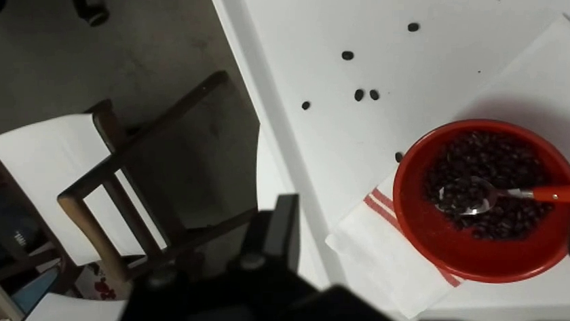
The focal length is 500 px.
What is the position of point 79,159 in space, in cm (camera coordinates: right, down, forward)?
(-46.1, -0.2, 118.7)

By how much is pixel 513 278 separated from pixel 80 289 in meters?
1.57

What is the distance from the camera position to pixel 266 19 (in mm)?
524

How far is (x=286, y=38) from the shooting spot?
51.9 cm

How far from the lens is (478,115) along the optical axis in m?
0.44

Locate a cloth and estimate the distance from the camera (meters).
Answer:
(379,252), 0.554 meters

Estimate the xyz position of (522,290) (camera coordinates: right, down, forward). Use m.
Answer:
(0.246, 0.136, 0.495)

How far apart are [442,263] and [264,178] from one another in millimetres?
234

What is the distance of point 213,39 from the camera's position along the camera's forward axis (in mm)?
1405

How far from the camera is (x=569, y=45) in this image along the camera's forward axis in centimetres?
38.8

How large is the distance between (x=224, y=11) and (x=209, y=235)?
83.9 cm

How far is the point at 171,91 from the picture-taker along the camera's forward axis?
5.042 ft

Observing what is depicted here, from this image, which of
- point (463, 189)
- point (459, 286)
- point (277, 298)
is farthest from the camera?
point (459, 286)

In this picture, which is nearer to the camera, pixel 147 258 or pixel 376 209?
pixel 376 209

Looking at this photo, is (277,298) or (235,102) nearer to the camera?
(277,298)

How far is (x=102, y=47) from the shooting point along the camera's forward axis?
1586mm

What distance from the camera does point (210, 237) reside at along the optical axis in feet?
4.22

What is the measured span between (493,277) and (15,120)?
188.2 centimetres

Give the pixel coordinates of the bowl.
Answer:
(481,269)
